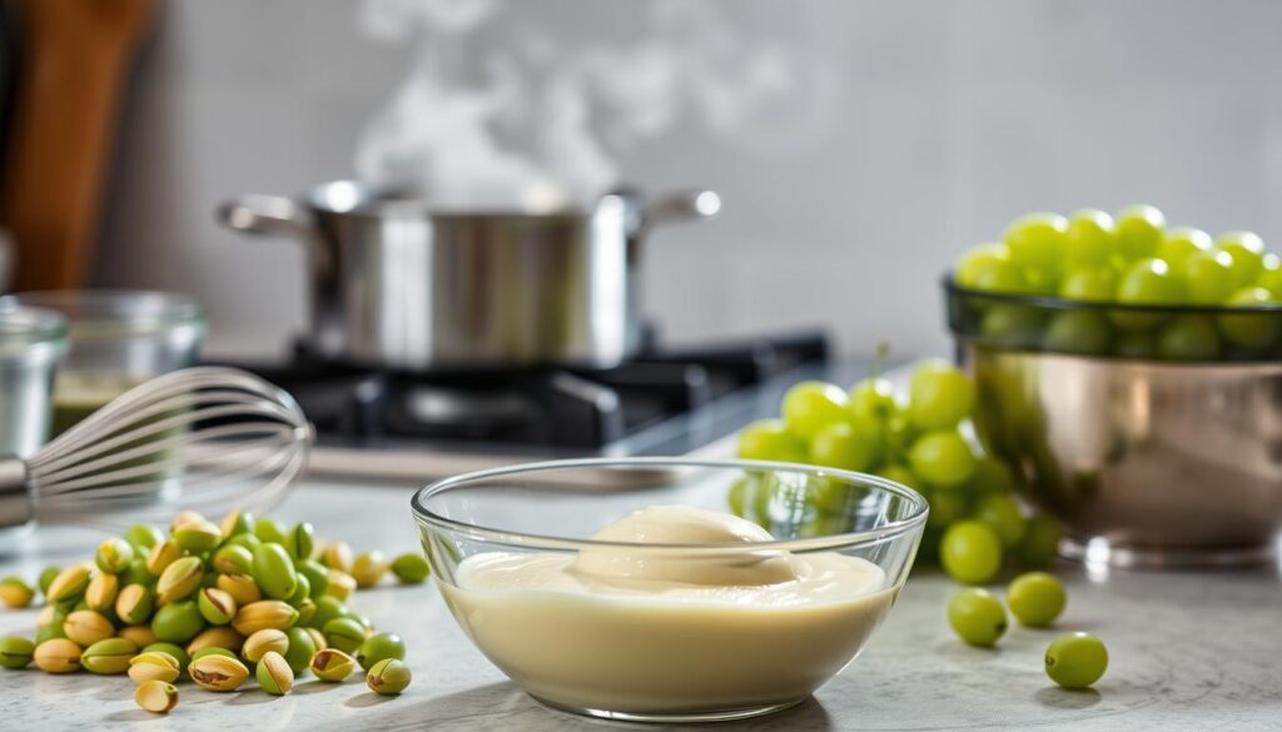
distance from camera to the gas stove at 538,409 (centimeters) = 150
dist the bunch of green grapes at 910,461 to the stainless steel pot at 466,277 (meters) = 0.40
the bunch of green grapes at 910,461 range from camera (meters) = 1.15
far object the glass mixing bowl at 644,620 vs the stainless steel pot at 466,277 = stainless steel pot
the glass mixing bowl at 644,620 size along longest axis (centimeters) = 17
